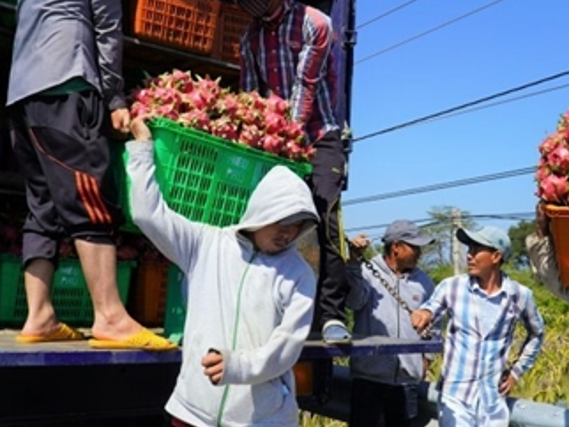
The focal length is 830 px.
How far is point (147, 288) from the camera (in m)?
4.508
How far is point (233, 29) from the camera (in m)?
4.441
